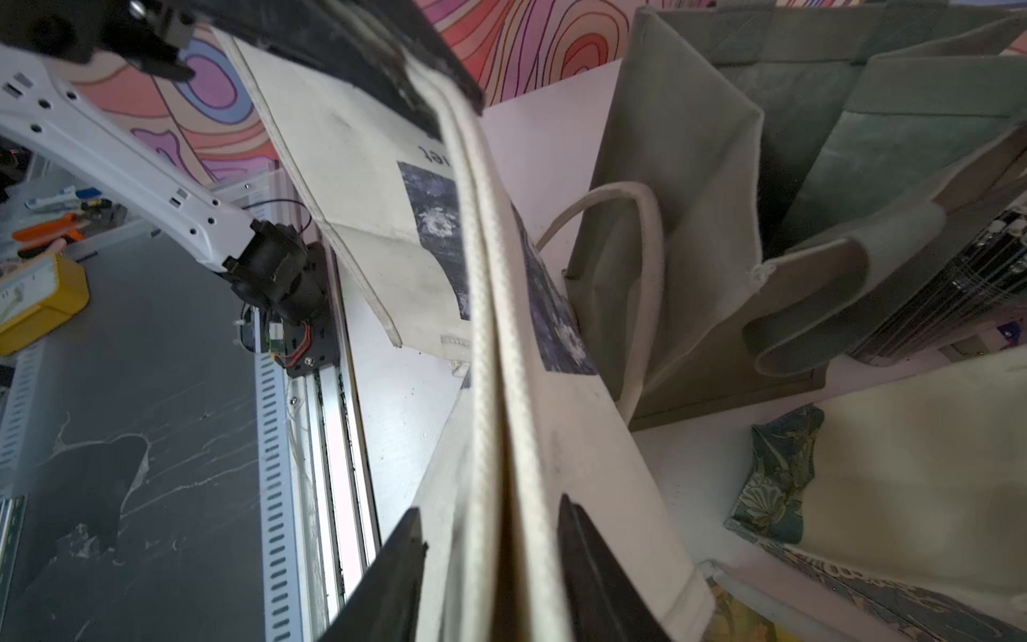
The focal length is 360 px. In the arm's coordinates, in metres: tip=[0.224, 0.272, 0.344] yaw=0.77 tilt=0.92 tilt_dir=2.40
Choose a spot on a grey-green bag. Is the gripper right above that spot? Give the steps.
Grey-green bag: pixel (832, 195)
Where the gripper would land: (499, 526)
Error right in the image: about 0.246 m
Error up in the image: about 0.207 m
Image right, in the arm's axes = (cos(yaw), sin(yaw)) = (cos(0.77), sin(0.77)) = (0.718, 0.696)
Image up, in the arm's axes = (-sin(yaw), cos(yaw)) = (-0.696, 0.718)
Move = error right * image right + error up * image up = 0.246 * (0.718, 0.696) + 0.207 * (-0.696, 0.718) = (0.033, 0.320) m
New position = tip + move = (0.224, 0.272) + (0.033, 0.320) = (0.257, 0.592) m
Length of the move = sqrt(0.033^2 + 0.320^2) = 0.322 m
Lined up (within 0.02 m)? 0.322 >= 0.02, so no
